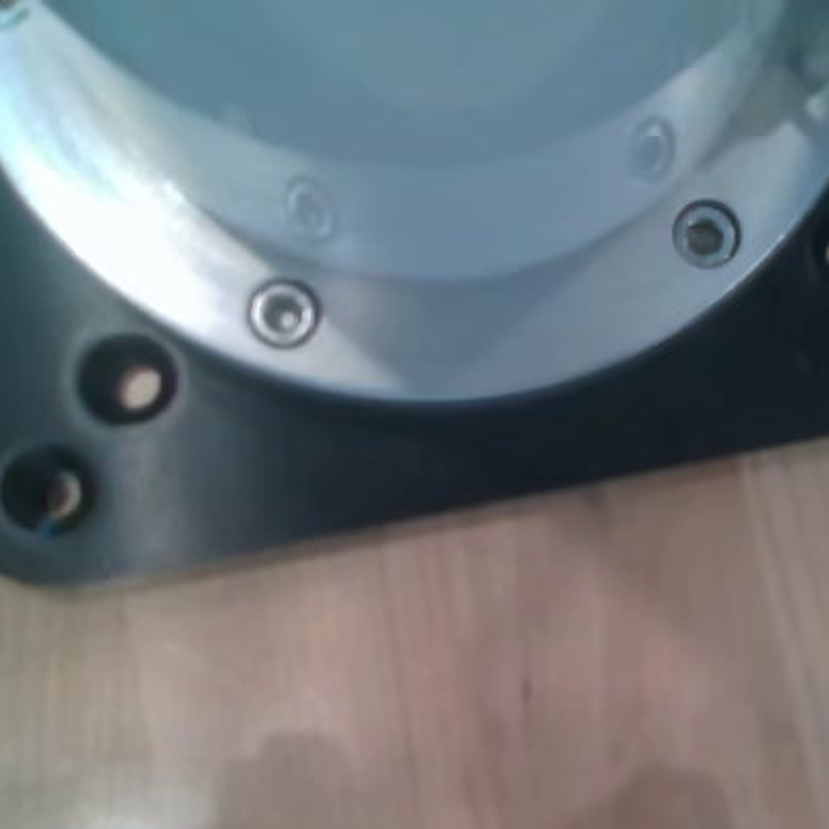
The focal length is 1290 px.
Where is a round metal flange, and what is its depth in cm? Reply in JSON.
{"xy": [481, 234], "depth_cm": 11.6}
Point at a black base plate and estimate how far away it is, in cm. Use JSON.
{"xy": [249, 466], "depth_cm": 16.9}
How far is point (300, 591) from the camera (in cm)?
17.2
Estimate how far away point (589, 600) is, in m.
0.174
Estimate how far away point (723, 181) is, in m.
0.127
